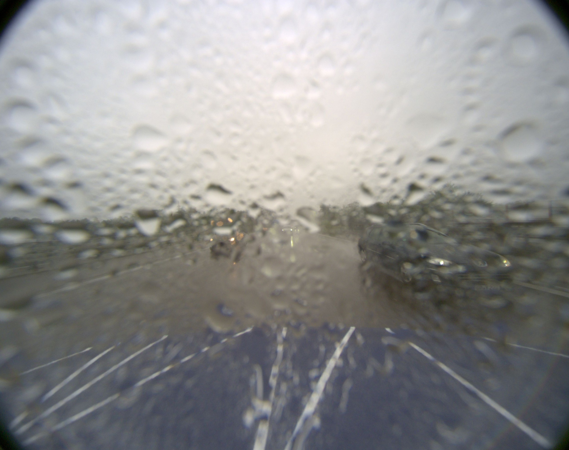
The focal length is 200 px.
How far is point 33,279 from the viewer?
22.8ft

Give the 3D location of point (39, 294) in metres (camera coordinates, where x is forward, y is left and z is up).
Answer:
(5.33, 6.56, -1.79)

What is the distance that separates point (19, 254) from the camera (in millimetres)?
7404

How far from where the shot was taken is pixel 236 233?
14578 millimetres

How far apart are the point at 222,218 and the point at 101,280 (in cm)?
4633

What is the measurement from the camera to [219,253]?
1267 cm

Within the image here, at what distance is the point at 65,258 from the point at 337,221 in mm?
32882

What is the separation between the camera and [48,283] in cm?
643

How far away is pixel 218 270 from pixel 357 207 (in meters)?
78.7

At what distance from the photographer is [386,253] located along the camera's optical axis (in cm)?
627

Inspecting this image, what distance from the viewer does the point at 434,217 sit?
123 feet

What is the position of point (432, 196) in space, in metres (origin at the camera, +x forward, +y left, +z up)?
(39.11, -28.69, 5.99)

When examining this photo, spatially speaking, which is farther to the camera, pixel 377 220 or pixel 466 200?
pixel 377 220

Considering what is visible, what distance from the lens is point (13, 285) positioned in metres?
6.34

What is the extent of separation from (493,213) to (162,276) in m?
37.4

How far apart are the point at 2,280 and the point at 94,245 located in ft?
15.5

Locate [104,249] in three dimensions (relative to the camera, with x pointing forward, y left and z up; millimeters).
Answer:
(10568, 9580, -1191)

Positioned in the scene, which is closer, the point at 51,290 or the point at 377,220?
the point at 51,290

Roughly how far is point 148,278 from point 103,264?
16.3 ft

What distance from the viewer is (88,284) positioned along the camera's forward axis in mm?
6227

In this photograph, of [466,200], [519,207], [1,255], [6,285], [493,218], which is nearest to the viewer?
[6,285]

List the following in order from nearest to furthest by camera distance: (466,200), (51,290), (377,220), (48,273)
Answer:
(51,290), (48,273), (466,200), (377,220)
